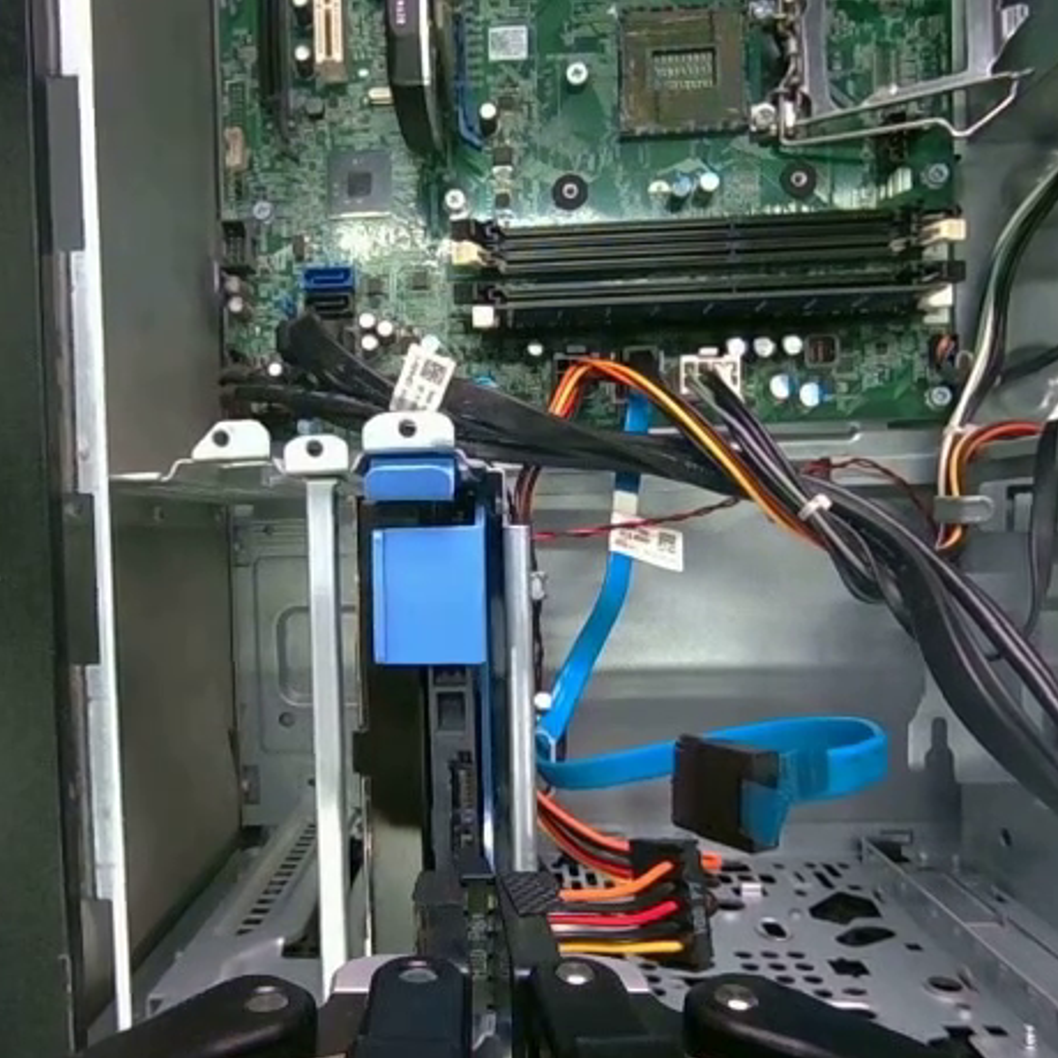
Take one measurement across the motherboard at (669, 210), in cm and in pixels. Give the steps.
Real size ≈ 23.9 cm
Endpoints: (224, 210), (955, 210)
Apparent size = 955 - 224 = 731 px
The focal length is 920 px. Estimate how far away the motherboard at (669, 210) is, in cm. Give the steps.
Distance from the camera = focal length · real size / apparent size = 920 · 23.9 / 731 = 30.1 cm
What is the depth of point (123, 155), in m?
0.224
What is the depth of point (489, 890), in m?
0.152
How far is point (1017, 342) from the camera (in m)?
0.304
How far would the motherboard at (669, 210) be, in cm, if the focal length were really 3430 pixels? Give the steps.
Distance from the camera = focal length · real size / apparent size = 3430 · 23.9 / 731 = 112.1 cm
